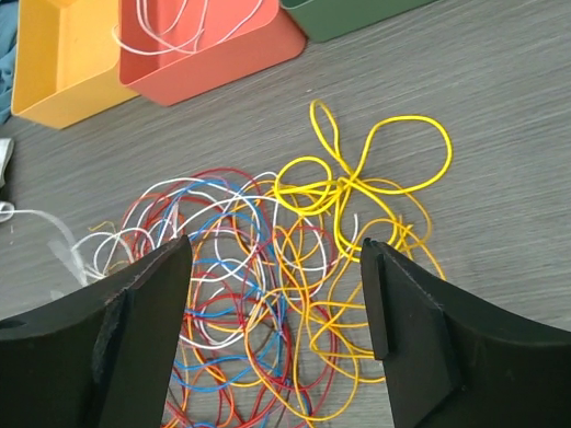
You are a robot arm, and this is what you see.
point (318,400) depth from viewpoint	0.332 meters.
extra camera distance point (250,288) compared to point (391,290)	0.253 meters.
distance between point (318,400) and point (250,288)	0.105 meters.
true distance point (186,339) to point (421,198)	0.236 meters.
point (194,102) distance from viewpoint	0.447 meters.
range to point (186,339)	0.386 meters.
